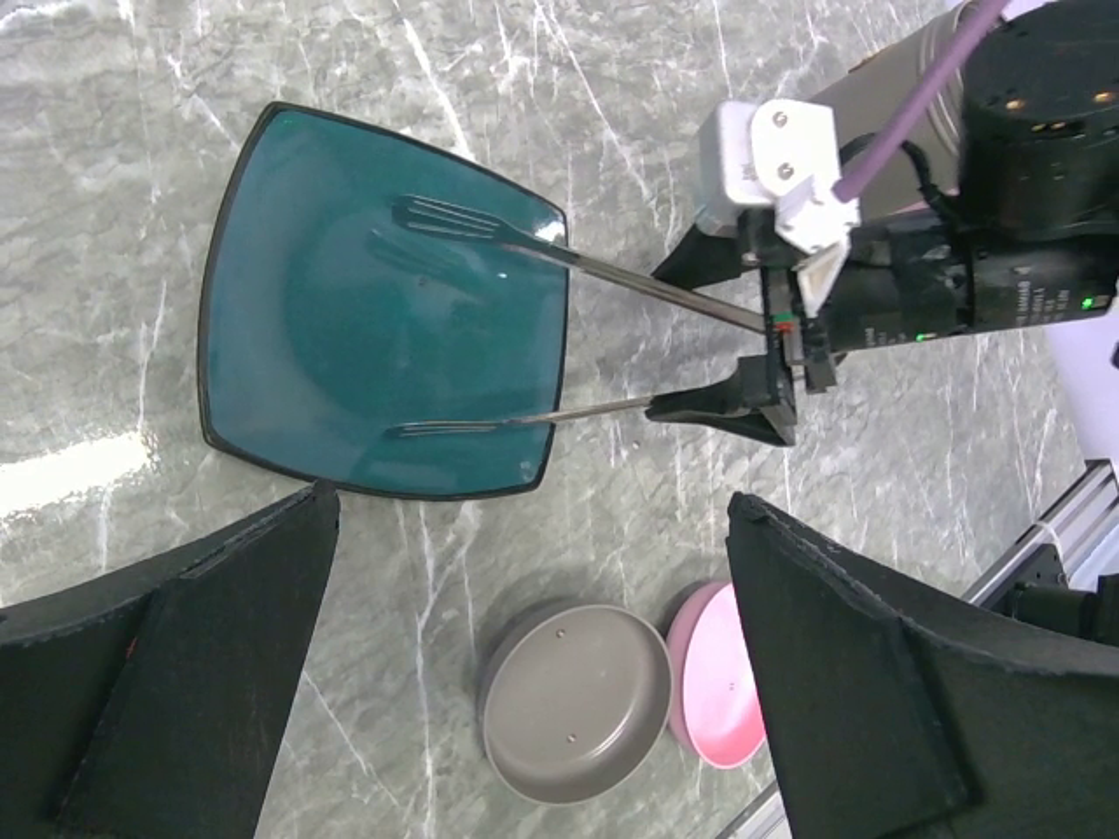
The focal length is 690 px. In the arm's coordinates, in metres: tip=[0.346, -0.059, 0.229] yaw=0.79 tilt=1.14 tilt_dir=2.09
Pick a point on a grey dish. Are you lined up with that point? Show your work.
Grey dish: pixel (577, 700)
Going straight down, the gripper lands at: (322, 527)
Offset right in the picture ≈ 0.147 m
Offset up in the picture ≈ -0.093 m
Picture right, in the arm's axes = (cos(yaw), sin(yaw)) = (cos(0.79), sin(0.79)) = (0.704, 0.710)
Picture up, in the arm's axes = (-sin(yaw), cos(yaw)) = (-0.710, 0.704)
Move = offset right × picture right + offset up × picture up = 0.147 × (0.704, 0.710) + (-0.093) × (-0.710, 0.704) = (0.170, 0.039) m
Target = tip + move = (0.346, -0.059) + (0.170, 0.039) = (0.516, -0.020) m
Distance to move = √(0.170² + 0.039²) = 0.174 m
Lined up (within 0.02 m)? 0.174 ≥ 0.02, so no
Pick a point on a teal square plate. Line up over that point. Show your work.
Teal square plate: pixel (333, 263)
Going straight down, the gripper lands at: (322, 527)
Offset right in the picture ≈ -0.009 m
Offset up in the picture ≈ 0.128 m
Picture right, in the arm's axes = (cos(yaw), sin(yaw)) = (cos(0.79), sin(0.79)) = (0.704, 0.710)
Picture up, in the arm's axes = (-sin(yaw), cos(yaw)) = (-0.710, 0.704)
Move = offset right × picture right + offset up × picture up = -0.009 × (0.704, 0.710) + 0.128 × (-0.710, 0.704) = (-0.097, 0.084) m
Target = tip + move = (0.346, -0.059) + (-0.097, 0.084) = (0.249, 0.025) m
Distance to move = √((-0.097)² + 0.084²) = 0.128 m
Lined up before moving (within 0.02 m)? 0.128 ≥ 0.02, so no
